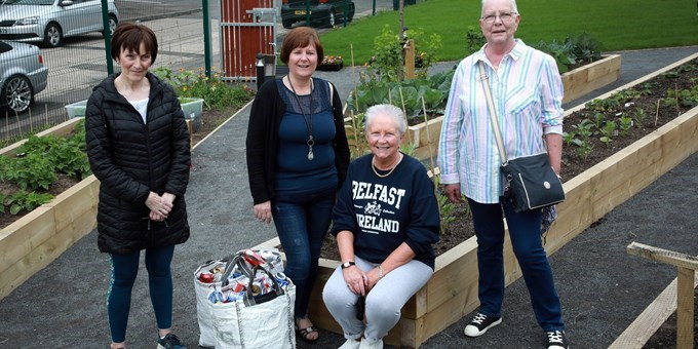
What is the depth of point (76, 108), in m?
9.477
